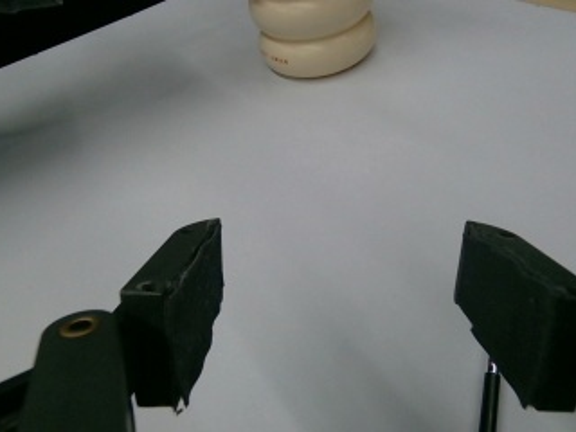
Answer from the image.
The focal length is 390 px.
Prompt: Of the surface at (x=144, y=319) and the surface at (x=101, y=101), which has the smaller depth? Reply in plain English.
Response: the surface at (x=144, y=319)

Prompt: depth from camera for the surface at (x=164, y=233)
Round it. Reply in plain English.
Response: The surface at (x=164, y=233) sits about 25 cm away.

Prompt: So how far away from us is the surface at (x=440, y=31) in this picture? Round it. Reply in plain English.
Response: The surface at (x=440, y=31) sits about 34 cm away.

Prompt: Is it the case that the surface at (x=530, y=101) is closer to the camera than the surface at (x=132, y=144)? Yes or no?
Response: yes

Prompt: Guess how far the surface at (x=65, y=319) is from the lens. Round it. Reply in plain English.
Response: 7 cm from the camera.

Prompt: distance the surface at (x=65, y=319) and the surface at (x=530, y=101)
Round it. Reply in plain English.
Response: It comes to 29 cm.

